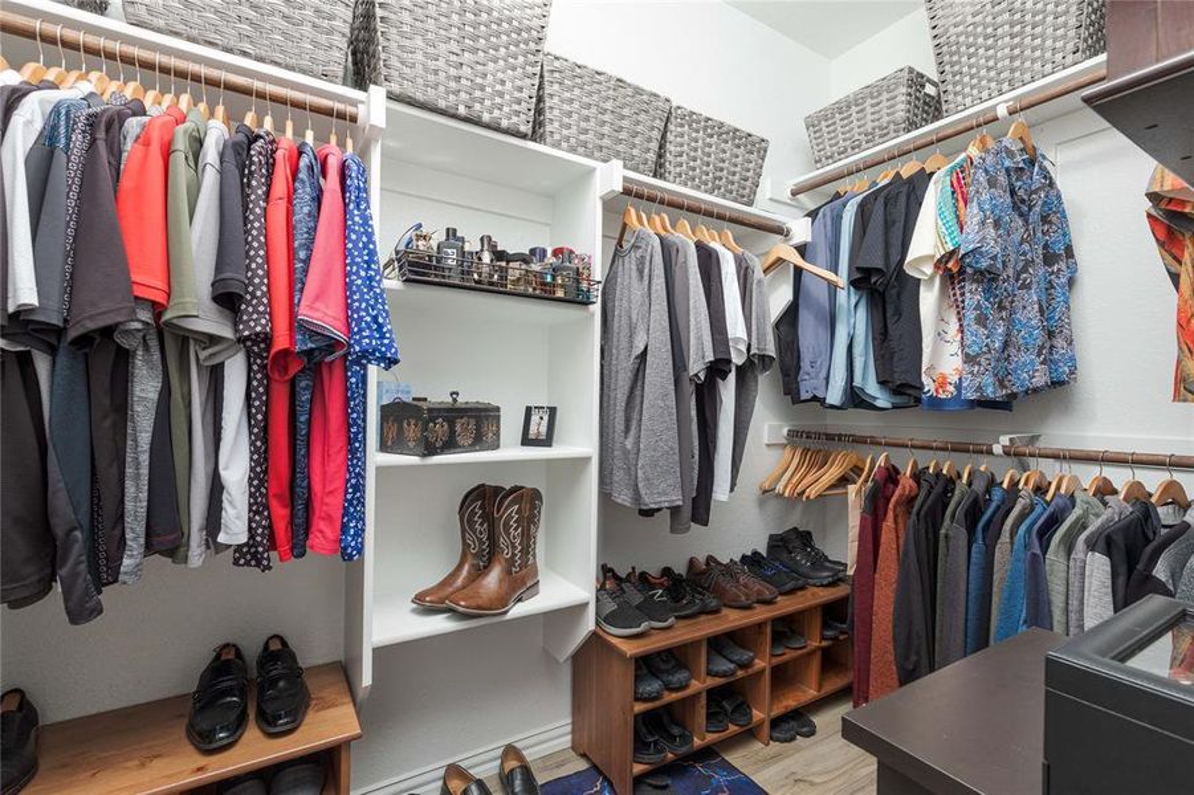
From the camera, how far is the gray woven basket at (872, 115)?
Somewhere near 1.97m.
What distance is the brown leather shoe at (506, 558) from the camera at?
I'd say 1.56m.
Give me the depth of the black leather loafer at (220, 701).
The black leather loafer at (220, 701) sits about 1.26m away.
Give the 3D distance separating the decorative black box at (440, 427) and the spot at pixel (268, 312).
The distance is about 0.44m.
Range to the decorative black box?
Roughly 1.45m.
